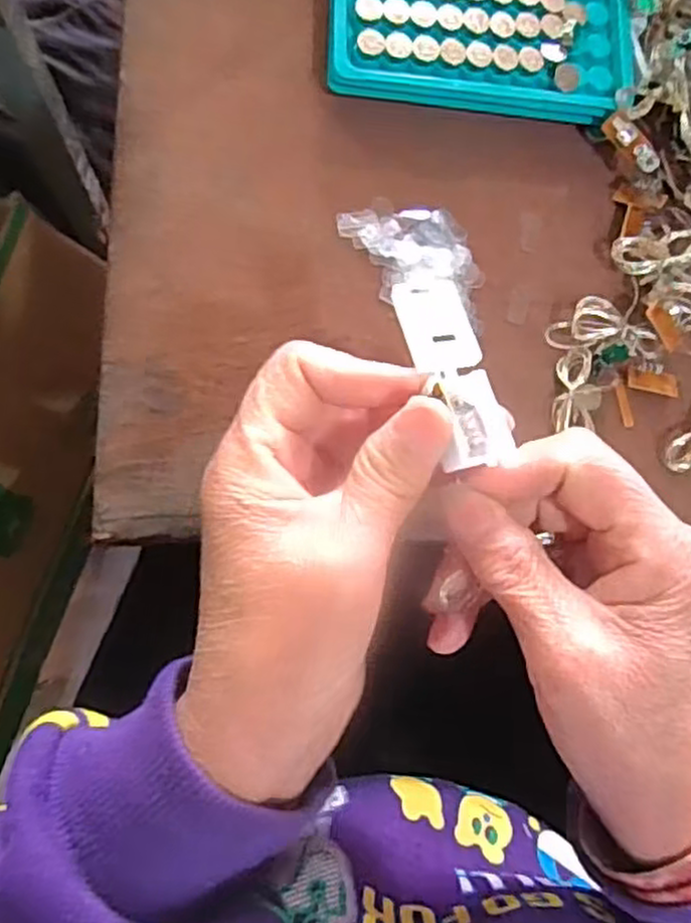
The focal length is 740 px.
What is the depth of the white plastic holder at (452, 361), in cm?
21.1
